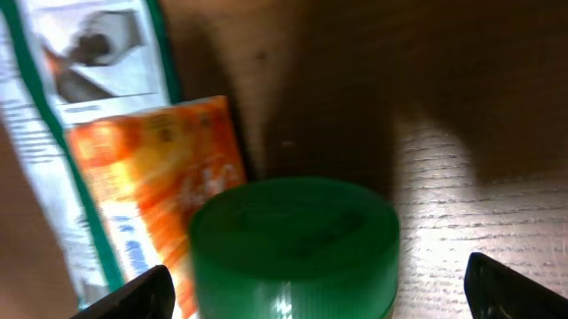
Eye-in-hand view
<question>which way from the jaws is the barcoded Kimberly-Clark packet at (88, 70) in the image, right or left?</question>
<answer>left</answer>
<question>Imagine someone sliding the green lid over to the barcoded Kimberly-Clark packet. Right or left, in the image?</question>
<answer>left</answer>
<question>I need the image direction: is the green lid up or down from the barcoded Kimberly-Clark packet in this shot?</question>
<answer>down</answer>
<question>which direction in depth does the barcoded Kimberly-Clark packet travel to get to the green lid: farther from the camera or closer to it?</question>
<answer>closer</answer>
